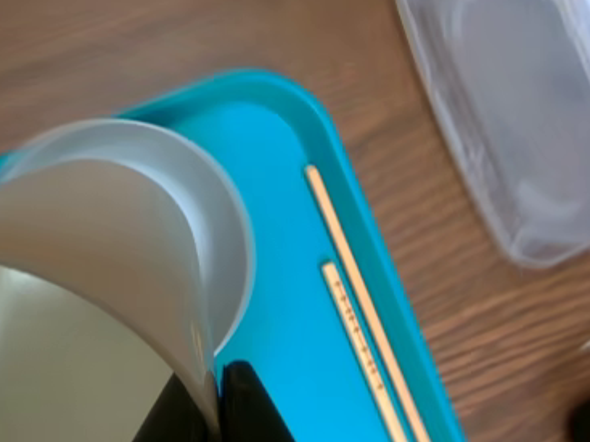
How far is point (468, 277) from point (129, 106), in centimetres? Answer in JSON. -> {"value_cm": 21.3}
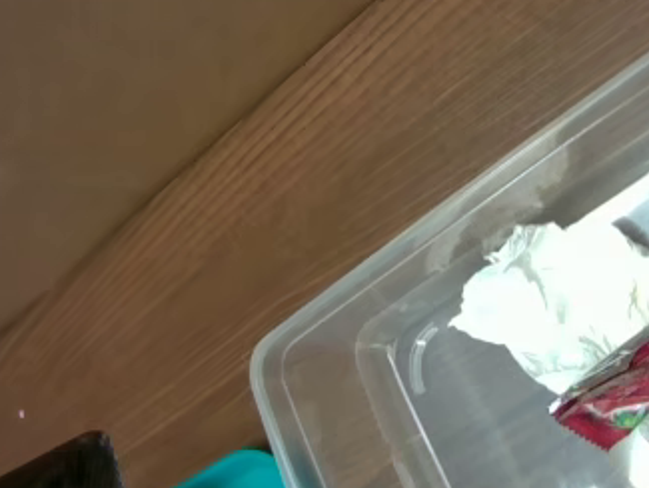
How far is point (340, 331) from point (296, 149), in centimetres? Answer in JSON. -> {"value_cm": 15.4}
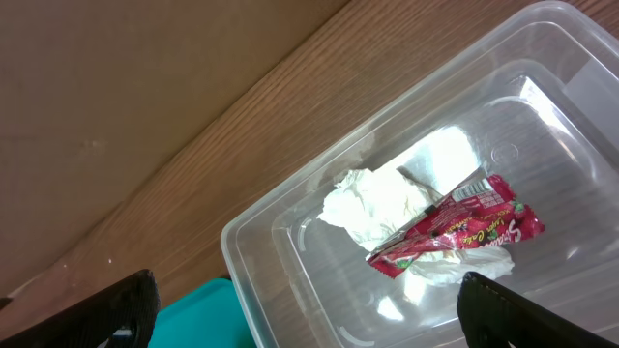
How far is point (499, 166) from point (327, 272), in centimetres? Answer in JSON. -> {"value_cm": 20.5}
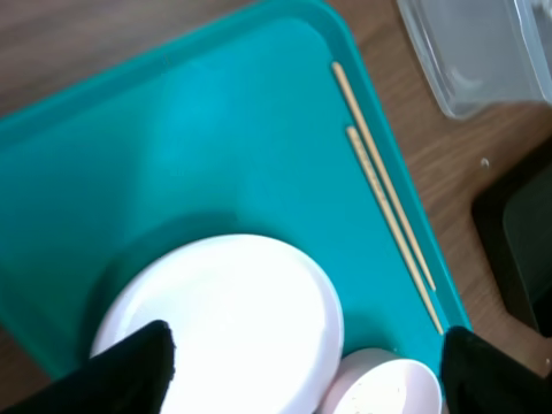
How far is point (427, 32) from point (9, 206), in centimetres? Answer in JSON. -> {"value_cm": 35.1}
